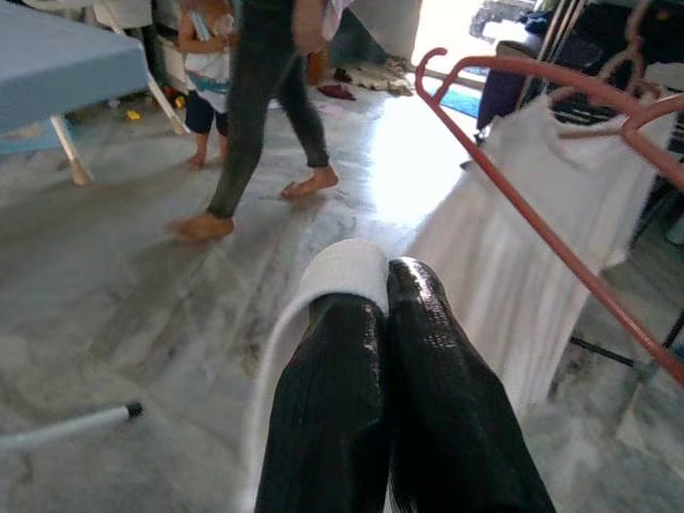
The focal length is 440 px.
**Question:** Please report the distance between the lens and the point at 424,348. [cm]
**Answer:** 6.4 cm.

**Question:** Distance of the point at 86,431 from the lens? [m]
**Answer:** 0.828 m.

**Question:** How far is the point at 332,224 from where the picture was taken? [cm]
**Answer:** 142.6 cm.

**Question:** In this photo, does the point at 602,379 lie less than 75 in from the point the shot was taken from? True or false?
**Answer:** True.

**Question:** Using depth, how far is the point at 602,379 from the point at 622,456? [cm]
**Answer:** 21.5 cm.

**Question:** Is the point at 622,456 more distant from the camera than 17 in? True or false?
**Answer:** True.

